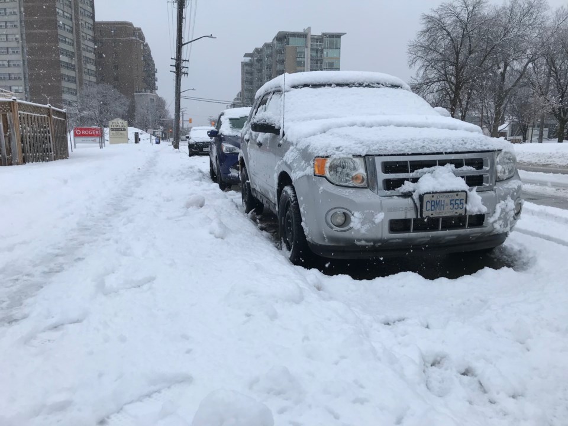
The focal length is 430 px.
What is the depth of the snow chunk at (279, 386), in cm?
186.6
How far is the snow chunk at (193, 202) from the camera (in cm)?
607.4
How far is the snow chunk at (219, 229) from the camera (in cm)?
439.8
